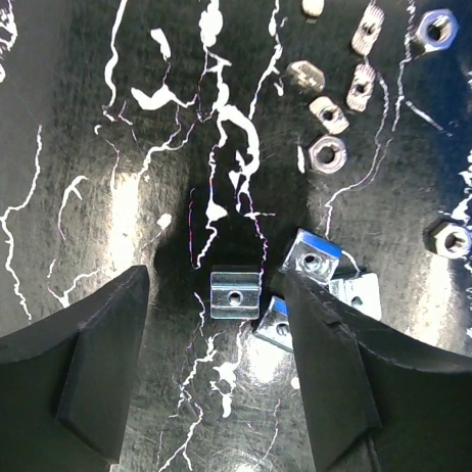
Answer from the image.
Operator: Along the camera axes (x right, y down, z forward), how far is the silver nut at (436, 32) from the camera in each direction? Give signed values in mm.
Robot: (79, -73, 145)
